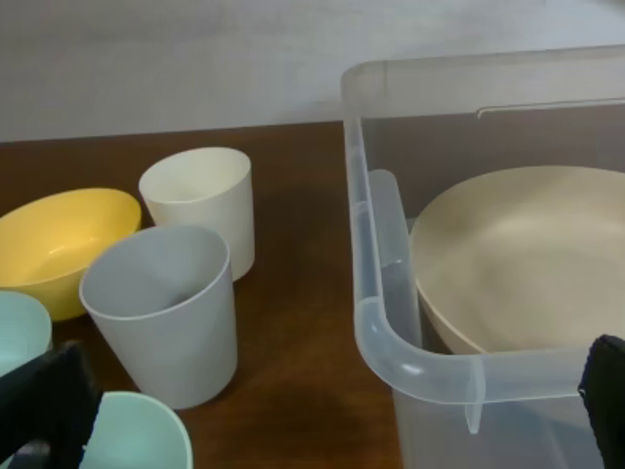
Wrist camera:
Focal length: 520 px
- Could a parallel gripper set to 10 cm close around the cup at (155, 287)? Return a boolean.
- true
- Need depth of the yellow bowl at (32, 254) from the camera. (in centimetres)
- 40.0 cm
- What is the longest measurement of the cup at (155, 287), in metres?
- 0.099 m
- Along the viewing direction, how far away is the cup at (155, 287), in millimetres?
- 299 mm
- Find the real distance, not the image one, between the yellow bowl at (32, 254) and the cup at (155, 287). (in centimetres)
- 16.9 cm
